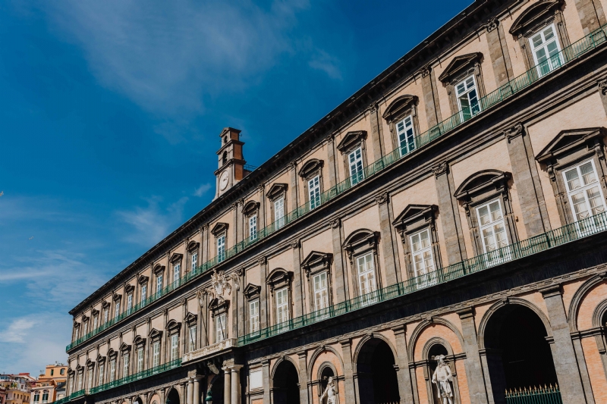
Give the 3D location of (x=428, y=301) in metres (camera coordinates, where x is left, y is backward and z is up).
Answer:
(-4.43, -20.42, -3.53)

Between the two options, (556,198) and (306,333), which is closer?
(556,198)

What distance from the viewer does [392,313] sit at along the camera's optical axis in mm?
21719

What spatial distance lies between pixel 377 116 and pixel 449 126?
4354 mm

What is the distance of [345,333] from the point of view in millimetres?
23609

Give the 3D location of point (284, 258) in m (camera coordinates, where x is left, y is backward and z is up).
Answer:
(0.97, -28.94, -2.86)

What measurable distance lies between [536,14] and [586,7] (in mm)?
1875

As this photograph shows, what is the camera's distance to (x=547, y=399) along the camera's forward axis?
1675 cm

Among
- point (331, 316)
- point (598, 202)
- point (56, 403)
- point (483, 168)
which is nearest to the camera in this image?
point (598, 202)

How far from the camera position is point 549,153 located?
18.0 m

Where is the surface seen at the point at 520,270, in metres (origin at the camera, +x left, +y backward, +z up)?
(-6.68, -17.73, -2.13)

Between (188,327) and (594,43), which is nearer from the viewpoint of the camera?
(594,43)

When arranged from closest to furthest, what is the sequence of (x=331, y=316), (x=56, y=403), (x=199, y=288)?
(x=331, y=316), (x=199, y=288), (x=56, y=403)

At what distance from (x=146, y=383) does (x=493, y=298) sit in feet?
92.0

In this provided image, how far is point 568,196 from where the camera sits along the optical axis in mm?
17438

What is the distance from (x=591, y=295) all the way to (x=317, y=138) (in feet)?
51.8

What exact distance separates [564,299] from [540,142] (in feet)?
16.7

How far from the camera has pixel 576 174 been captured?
57.2 feet

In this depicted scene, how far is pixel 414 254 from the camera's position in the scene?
866 inches

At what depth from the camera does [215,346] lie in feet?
101

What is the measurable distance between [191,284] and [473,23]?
23.4 meters

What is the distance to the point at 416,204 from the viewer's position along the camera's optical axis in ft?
72.7

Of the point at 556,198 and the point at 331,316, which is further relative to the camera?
the point at 331,316
